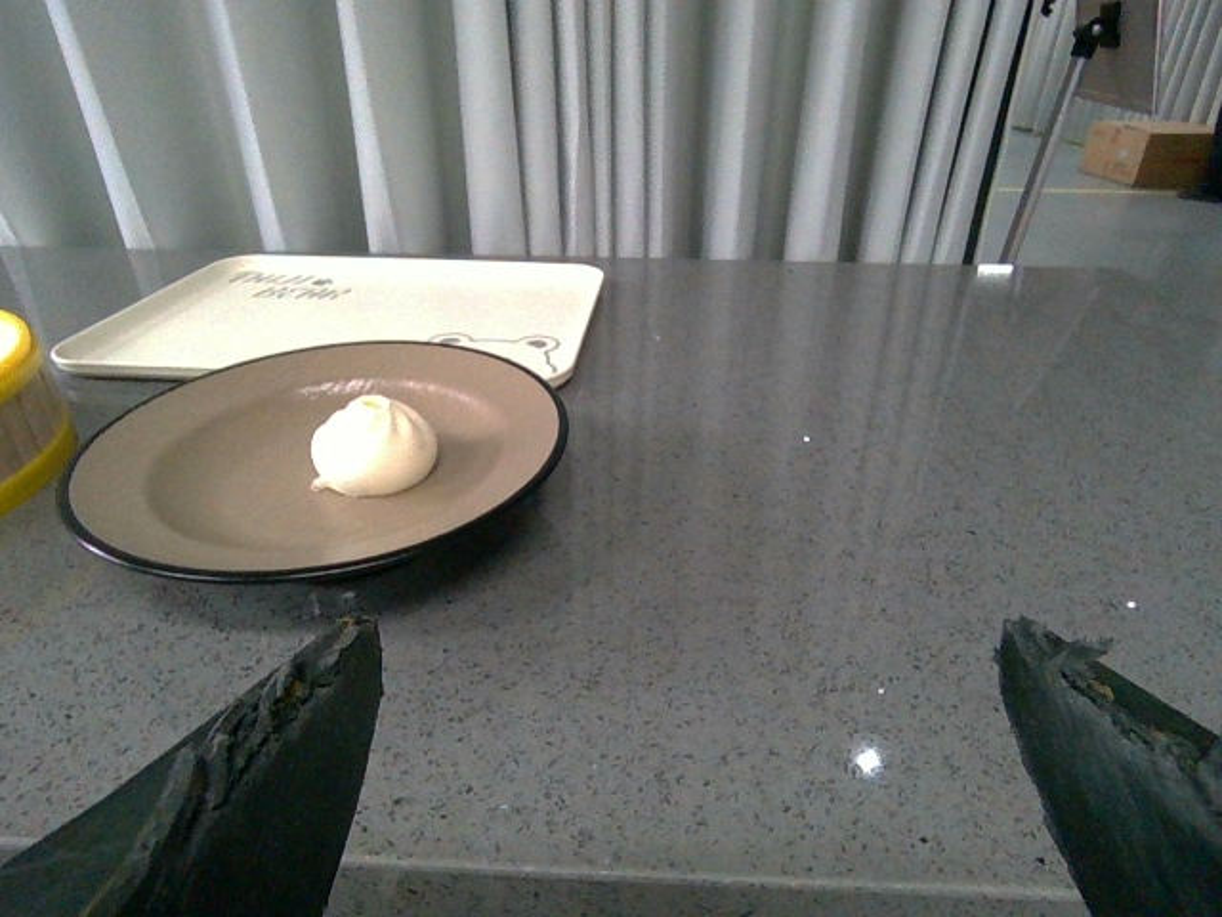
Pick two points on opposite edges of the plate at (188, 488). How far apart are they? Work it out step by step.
Physical span ~ 21.4 cm
Edges: (59, 507), (565, 419)
Span in pixels = sqrt((565 - 59)**2 + (507 - 419)**2) = 514 px
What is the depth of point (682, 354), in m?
0.573
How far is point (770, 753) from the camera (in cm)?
25.7
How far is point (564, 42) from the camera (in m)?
0.675
